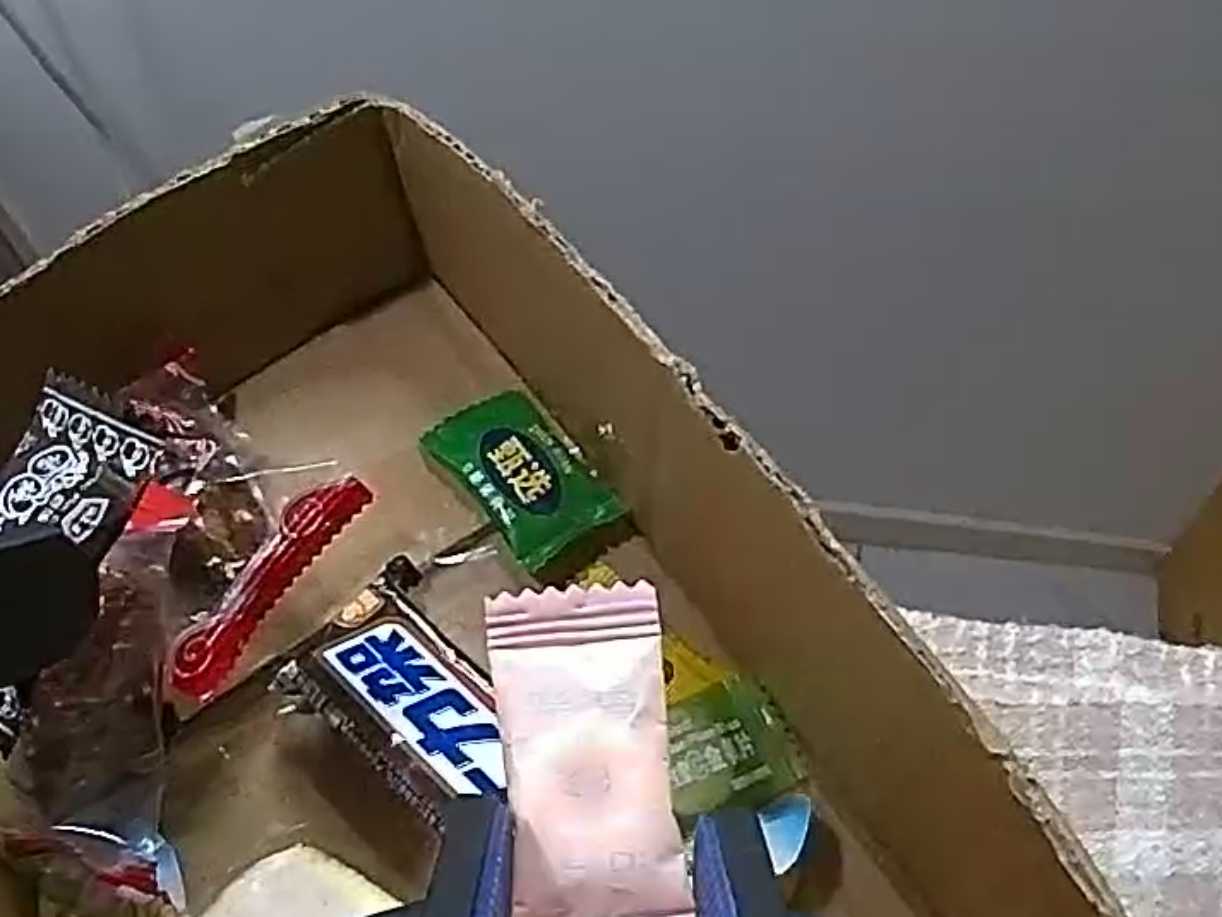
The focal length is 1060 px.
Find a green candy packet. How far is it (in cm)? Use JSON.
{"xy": [503, 444], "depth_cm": 22.5}
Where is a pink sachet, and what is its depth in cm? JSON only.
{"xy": [599, 878], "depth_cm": 11.7}
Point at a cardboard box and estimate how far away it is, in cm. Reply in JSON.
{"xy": [350, 275], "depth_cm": 24.8}
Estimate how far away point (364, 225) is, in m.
0.238
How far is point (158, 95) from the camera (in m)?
0.581
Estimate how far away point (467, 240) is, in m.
0.223
